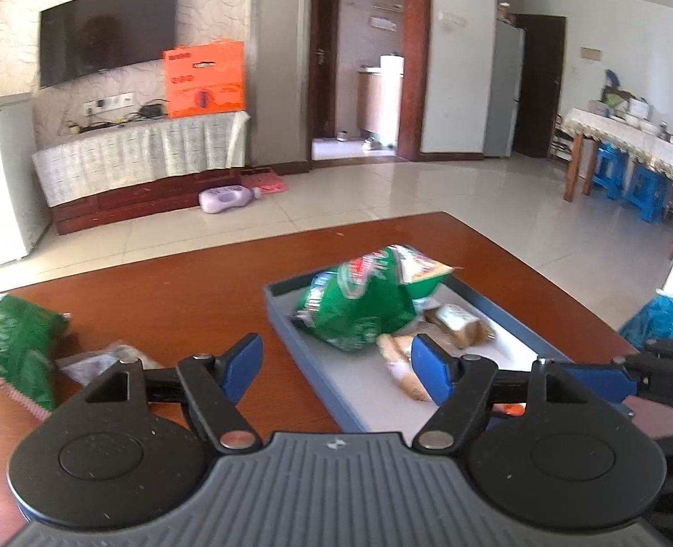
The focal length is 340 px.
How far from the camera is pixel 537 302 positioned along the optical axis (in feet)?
1.154

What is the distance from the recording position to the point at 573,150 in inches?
78.30

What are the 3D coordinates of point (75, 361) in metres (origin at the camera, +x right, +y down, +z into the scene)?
(-0.212, 0.075, 0.206)

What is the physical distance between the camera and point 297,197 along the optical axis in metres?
1.884

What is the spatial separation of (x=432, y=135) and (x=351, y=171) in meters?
0.891

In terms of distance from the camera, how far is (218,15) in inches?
59.24

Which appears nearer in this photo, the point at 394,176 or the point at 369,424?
the point at 369,424

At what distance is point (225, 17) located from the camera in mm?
1534

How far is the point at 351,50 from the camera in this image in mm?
3100

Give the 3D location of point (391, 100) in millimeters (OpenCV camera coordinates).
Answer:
(531, -1663, 2915)

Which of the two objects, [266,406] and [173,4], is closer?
[266,406]

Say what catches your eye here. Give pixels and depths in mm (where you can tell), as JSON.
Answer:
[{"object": "grey tray", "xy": [312, 366], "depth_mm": 230}, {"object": "brown wooden table", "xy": [172, 289], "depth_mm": 357}, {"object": "crumpled green snack bag", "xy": [361, 301], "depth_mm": 239}, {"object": "small clear-wrapped packet", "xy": [106, 359]}]

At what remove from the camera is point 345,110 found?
11.311 feet

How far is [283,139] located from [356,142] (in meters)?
1.417

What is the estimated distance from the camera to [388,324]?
0.858 ft

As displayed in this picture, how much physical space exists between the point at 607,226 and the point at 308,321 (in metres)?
2.582

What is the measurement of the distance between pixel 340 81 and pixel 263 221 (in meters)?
2.519

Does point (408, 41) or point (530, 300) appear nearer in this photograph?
point (530, 300)
